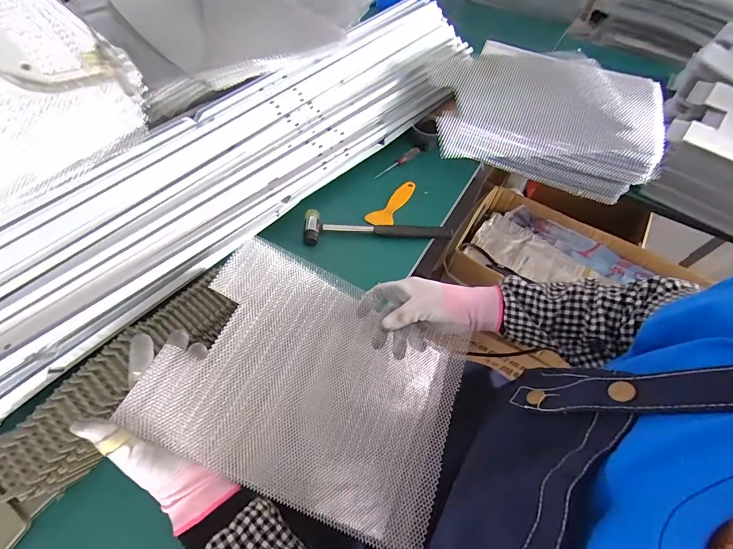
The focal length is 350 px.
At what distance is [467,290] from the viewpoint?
462 mm

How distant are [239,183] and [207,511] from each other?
41.4cm

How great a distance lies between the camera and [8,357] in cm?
35.5

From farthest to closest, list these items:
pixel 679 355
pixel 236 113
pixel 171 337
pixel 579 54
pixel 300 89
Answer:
pixel 579 54, pixel 300 89, pixel 236 113, pixel 171 337, pixel 679 355

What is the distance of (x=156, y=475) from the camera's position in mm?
334

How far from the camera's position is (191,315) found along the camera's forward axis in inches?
17.94

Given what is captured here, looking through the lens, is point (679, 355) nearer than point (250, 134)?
Yes

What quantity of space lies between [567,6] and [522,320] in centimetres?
102.1

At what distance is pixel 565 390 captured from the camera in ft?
0.94

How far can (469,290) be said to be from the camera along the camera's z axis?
0.46 metres

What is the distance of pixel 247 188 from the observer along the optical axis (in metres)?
0.54

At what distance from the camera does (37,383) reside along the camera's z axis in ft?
1.35

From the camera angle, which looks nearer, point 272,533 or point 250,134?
point 272,533

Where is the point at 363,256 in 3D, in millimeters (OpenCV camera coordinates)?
(-6, -31, 615)

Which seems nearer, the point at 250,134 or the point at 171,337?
the point at 171,337

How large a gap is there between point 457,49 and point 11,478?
995 mm

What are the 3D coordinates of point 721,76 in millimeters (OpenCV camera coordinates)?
(656, -366, 655)

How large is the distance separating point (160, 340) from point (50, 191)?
8.35 inches

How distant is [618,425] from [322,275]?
34.4 cm

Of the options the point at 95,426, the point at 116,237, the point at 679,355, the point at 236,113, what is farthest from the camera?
the point at 236,113

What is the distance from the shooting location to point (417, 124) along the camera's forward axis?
709 millimetres

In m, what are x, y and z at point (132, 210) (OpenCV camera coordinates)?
(-0.328, -0.090, 0.497)

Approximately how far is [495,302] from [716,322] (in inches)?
9.08
